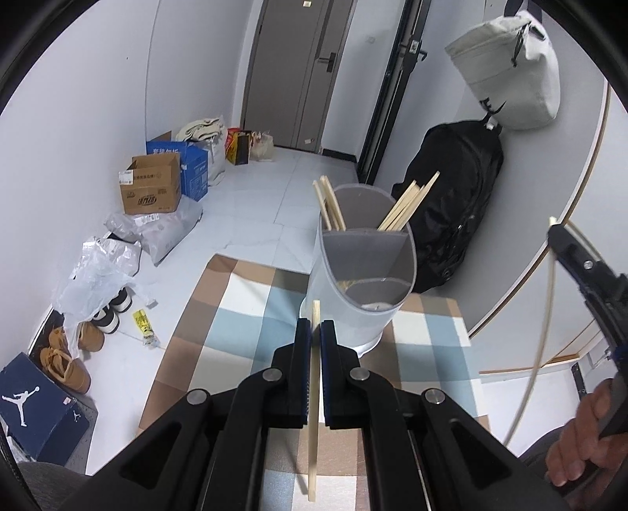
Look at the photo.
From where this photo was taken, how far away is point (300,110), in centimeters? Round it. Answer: 201 cm.
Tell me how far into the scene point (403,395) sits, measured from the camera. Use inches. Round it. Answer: 3 in.
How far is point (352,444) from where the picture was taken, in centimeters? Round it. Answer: 21 cm.
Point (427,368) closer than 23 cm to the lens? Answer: Nope.
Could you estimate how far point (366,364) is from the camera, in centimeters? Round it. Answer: 29 cm.
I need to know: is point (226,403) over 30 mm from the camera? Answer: Yep.
